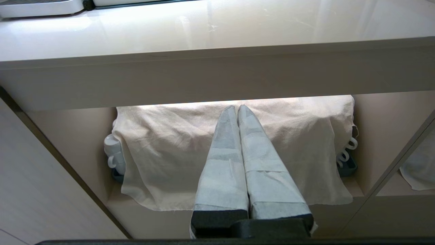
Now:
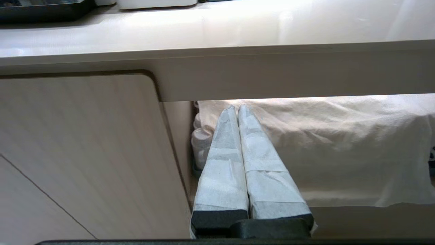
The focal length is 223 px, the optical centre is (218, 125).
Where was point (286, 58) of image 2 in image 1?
[119, 68]
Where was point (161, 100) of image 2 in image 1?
[21, 109]
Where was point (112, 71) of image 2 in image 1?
out of view
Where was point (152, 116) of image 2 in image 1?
[16, 126]
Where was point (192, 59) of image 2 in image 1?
[28, 70]
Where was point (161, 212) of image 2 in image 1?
[80, 218]
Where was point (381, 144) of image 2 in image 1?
[288, 147]
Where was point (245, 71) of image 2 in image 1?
[87, 81]
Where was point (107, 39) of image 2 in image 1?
out of view
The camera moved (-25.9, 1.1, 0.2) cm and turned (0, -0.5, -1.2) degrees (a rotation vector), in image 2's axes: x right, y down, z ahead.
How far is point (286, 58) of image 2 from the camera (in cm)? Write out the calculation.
Match in image 1: (119, 68)
Lens distortion: small
Without the rotation = (119, 68) rotated by (0, 0.5, 1.2) degrees = (123, 66)
Disparity in x = 123 - 286 = -163 px
Pixels from centre = 123 - 218 = -95 px
Depth = (focal length * move right - pixels from centre * move ahead) / disparity = (223 * (-25.9) - (-95) * 0.2) / (-163) = (-5775.7 - (-19)) / (-163) = -5756.7 / (-163) = 35.3 cm
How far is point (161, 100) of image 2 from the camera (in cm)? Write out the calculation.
Match in image 1: (21, 109)
Lens distortion: small
Without the rotation = (21, 109) rotated by (0, 0.5, 1.2) degrees = (25, 105)
Disparity in x = 25 - 161 = -136 px
Pixels from centre = 25 - 218 = -193 px
Depth = (focal length * move right - pixels from centre * move ahead) / disparity = (223 * (-25.9) - (-193) * 0.2) / (-136) = (-5775.7 - (-38.6)) / (-136) = -5737.1 / (-136) = 42.2 cm
